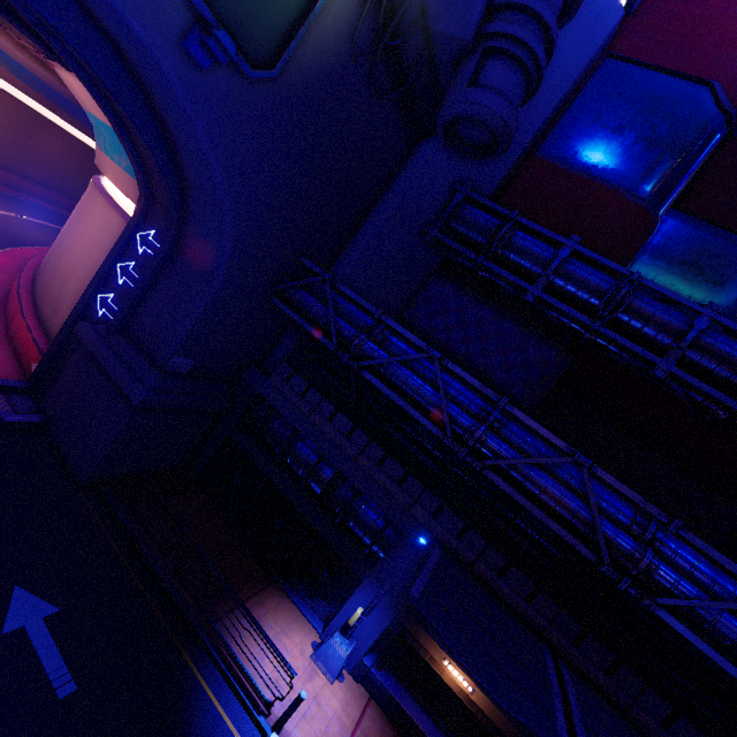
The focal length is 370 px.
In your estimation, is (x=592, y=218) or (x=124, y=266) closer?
(x=124, y=266)

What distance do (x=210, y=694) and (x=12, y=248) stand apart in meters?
30.4

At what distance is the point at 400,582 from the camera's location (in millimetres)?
12500

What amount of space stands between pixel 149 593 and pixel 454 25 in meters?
19.4

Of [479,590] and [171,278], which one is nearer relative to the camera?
[479,590]

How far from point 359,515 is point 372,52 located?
15.3 m

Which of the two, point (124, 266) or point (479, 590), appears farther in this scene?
point (124, 266)

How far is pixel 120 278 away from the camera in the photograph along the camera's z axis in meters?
13.9

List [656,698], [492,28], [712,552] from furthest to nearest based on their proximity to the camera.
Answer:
[492,28]
[656,698]
[712,552]

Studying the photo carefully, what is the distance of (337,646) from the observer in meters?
12.1

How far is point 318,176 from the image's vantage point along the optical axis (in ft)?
41.6

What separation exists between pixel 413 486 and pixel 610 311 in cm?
974

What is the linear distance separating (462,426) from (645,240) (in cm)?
1295

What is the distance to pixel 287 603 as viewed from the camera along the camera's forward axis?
13586 mm

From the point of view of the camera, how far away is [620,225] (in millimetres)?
15633

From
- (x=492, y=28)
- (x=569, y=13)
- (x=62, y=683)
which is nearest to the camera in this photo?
(x=62, y=683)

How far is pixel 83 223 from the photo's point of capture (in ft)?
57.5

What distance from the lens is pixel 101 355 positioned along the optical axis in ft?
41.4

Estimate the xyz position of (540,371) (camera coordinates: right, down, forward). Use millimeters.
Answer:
(7165, 120, 15336)

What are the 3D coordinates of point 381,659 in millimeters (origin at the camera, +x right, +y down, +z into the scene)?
(465, 10215, 12945)

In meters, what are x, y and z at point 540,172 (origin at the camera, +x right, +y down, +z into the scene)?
(7.93, -9.05, 16.98)

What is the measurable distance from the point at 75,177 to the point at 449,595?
180 ft

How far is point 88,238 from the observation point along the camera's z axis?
654 inches
